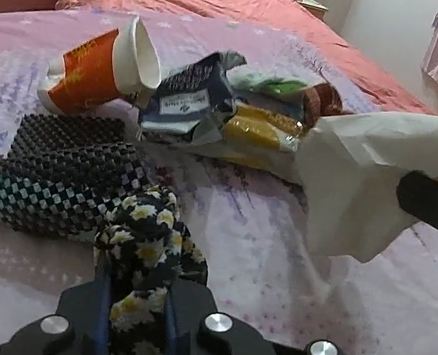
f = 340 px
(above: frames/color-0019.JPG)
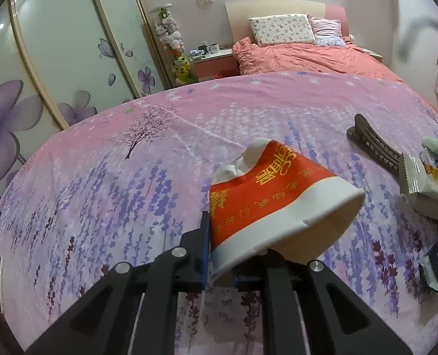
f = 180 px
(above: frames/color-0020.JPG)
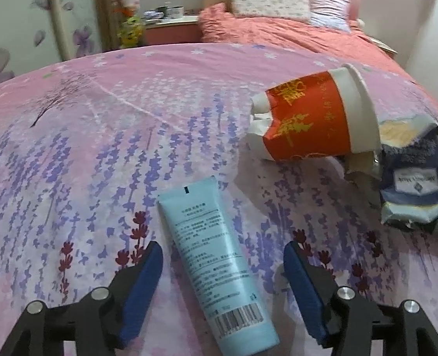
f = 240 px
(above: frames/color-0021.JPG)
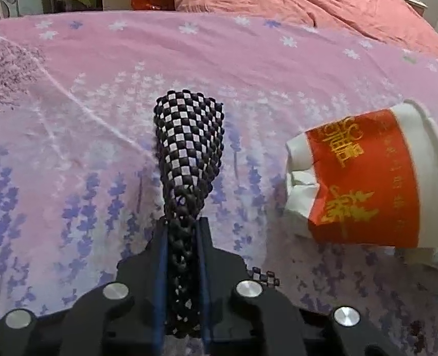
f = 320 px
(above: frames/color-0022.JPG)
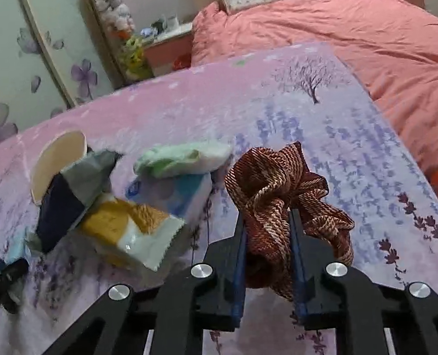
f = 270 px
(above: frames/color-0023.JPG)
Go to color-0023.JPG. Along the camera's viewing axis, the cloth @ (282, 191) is 12.2 cm out.
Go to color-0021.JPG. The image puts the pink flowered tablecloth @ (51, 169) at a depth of 16.6 cm.
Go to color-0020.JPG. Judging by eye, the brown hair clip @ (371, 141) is 13.9 cm from the camera.
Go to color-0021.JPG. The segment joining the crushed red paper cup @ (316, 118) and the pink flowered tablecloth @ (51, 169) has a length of 20.3 cm.
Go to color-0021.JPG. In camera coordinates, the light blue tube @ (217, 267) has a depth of 10.6 cm.
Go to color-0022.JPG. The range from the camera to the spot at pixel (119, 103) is 21.9 cm.
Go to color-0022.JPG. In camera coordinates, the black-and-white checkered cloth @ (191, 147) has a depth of 12.9 cm.
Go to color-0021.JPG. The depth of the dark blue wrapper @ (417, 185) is 10.0 cm.
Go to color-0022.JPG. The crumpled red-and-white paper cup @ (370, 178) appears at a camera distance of 14.0 cm.
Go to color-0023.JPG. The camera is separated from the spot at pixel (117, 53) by 211.9 cm.
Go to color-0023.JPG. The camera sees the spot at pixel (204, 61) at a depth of 122.0 cm.
